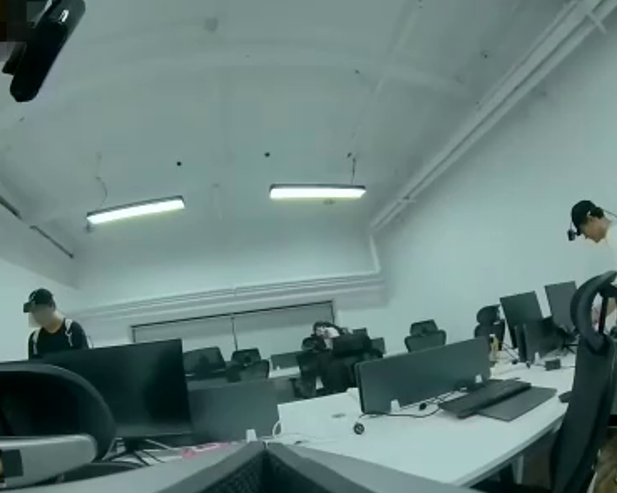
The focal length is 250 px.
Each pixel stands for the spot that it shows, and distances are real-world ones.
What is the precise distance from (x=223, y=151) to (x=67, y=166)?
193.0cm

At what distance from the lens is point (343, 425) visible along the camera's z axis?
90.1 cm

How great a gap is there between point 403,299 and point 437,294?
74.1cm

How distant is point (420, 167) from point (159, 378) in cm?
364.0

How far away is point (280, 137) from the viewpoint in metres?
3.035

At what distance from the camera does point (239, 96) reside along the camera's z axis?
2444 millimetres

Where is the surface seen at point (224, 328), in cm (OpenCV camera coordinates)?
(-139.8, 134.4, 392.0)

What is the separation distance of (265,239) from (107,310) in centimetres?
272.9

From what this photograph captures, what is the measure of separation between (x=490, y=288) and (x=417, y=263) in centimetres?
126.7

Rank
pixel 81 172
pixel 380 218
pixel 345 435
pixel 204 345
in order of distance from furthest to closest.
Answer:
pixel 380 218
pixel 204 345
pixel 81 172
pixel 345 435

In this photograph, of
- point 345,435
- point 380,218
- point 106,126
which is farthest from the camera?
point 380,218

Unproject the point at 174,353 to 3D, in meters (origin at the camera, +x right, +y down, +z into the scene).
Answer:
(-0.472, 0.363, 0.754)

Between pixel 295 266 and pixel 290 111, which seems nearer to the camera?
pixel 290 111

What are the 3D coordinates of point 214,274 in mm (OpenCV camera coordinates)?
(-1410, 393, 3655)

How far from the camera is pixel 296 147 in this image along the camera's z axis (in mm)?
3227

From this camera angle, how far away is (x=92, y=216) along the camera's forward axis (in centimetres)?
236.2

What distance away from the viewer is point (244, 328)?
158.99 inches

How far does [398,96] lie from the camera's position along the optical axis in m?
2.733

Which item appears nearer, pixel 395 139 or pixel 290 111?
pixel 290 111

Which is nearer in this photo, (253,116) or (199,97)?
(199,97)

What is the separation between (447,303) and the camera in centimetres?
313.2

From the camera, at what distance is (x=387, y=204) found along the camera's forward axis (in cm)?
404.4

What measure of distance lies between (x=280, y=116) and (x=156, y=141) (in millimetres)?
1388
